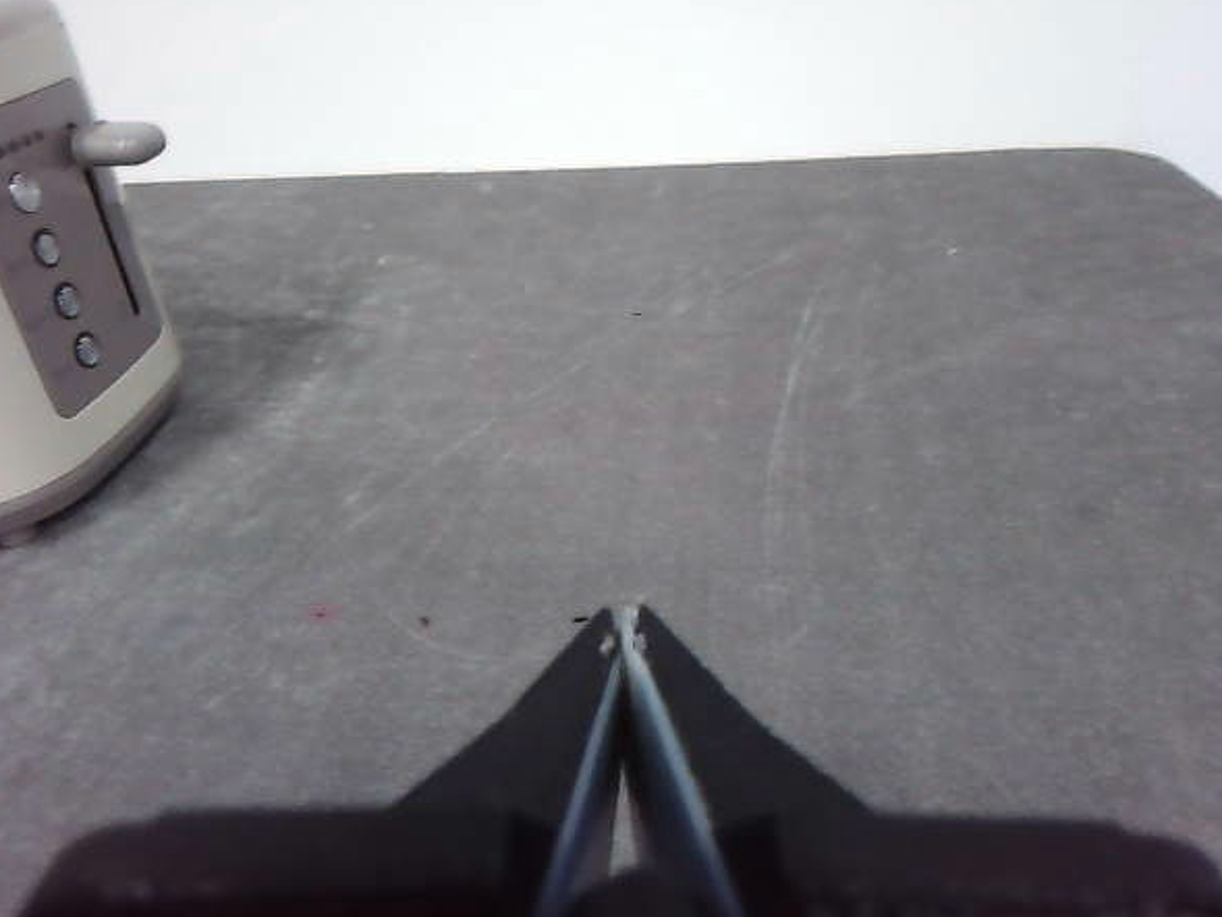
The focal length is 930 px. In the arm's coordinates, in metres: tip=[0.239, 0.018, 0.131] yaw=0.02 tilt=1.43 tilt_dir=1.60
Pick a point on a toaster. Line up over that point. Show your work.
Toaster: pixel (61, 339)
Going straight down, the gripper lands: below the image
Gap right in the image ≈ -0.212 m
Gap up in the image ≈ 0.234 m
Image right, in the arm's axes = (cos(yaw), sin(yaw)) = (cos(0.02), sin(0.02)) = (1.000, 0.020)
Image up, in the arm's axes = (-sin(yaw), cos(yaw)) = (-0.020, 1.000)
Move = gap right · image right + gap up · image up = -0.212 · (1.000, 0.020) + 0.234 · (-0.020, 1.000) = (-0.217, 0.230) m
New position = tip + move = (0.239, 0.018) + (-0.217, 0.230) = (0.022, 0.248) m
Distance to move = √((-0.217)² + 0.230²) = 0.316 m
Already lined up (within 0.02 m)? 0.316 ≥ 0.02, so no
